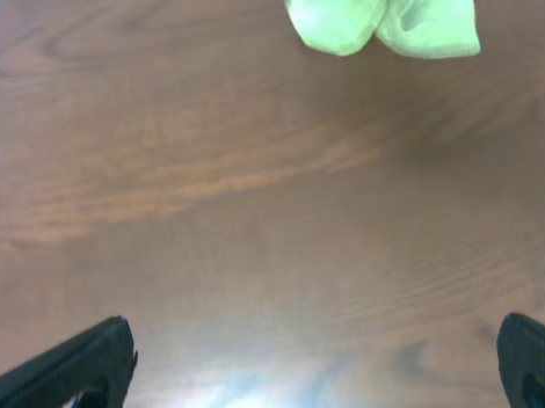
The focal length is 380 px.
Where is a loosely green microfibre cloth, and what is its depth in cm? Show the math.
Position in the image: (423, 28)
Endpoints: (296, 28), (474, 28)
Apparent size = 474 − 296 = 178 px
Physical size ≈ 19.1 cm
Depth = focal length × physical size / apparent size = 380 × 19.1 / 178 = 40.8 cm
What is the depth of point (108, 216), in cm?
39.7
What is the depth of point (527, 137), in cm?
37.1
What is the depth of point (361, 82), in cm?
40.3
